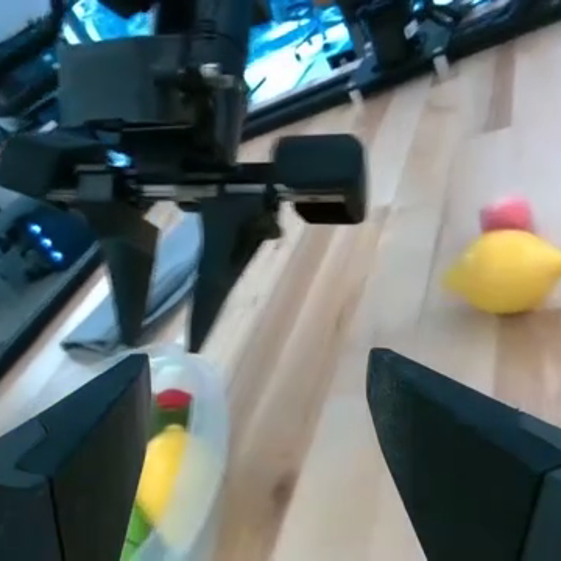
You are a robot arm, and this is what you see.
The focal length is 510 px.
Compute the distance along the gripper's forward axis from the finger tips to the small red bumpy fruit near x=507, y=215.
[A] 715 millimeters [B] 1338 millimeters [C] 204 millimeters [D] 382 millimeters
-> [C]
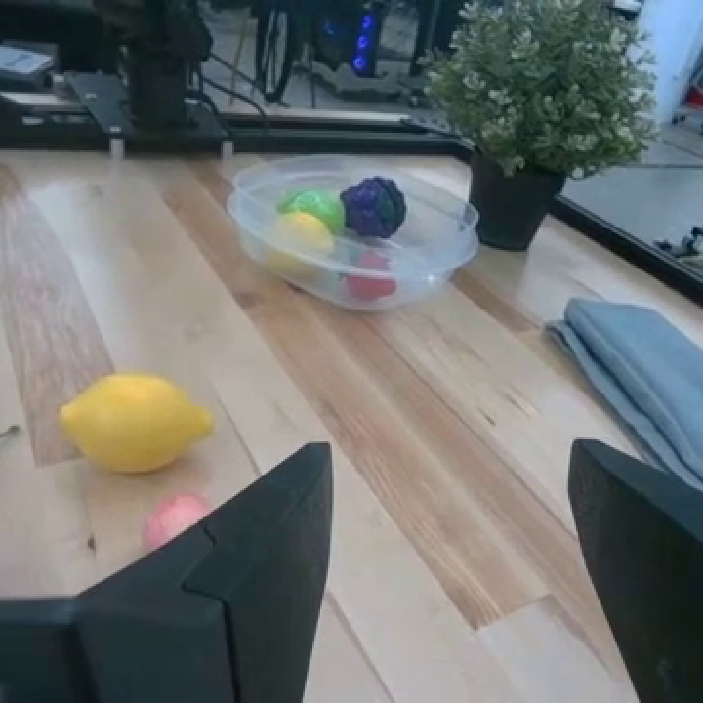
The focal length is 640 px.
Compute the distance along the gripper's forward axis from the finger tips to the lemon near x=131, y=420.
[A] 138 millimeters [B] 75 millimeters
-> [A]
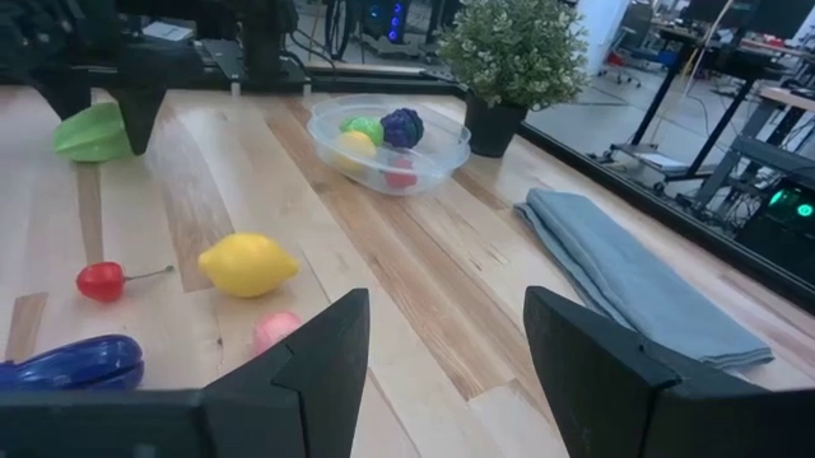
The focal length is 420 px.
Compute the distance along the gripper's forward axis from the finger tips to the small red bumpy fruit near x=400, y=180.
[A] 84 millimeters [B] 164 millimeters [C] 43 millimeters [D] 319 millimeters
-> [D]
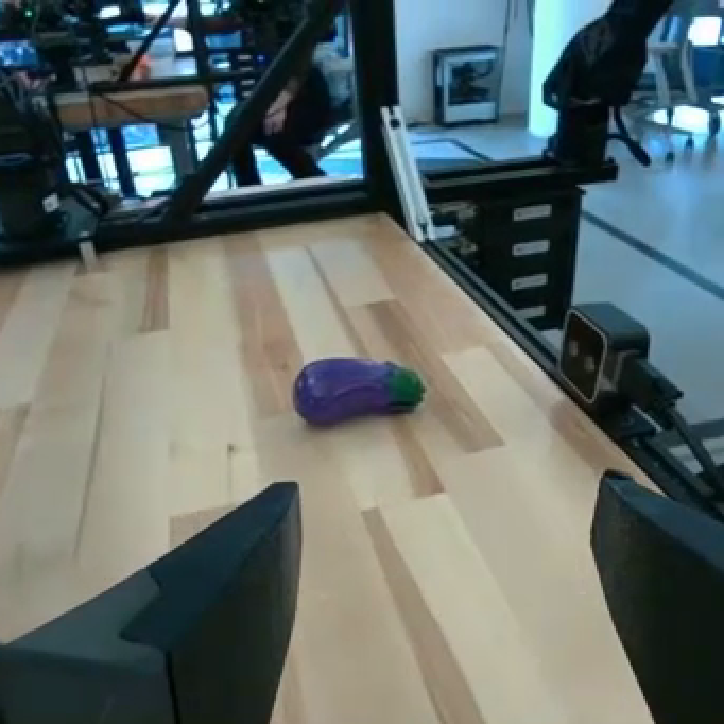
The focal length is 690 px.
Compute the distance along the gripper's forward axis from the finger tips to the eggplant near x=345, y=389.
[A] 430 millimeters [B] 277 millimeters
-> [B]
